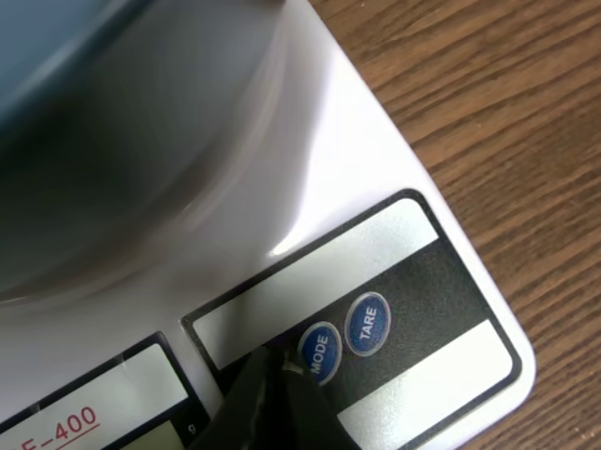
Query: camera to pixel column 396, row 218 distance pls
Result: 4.1 inches.
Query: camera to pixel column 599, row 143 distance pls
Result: 5.2 inches.
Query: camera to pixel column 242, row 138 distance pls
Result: 4.2 inches.
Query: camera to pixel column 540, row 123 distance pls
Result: 5.3 inches.
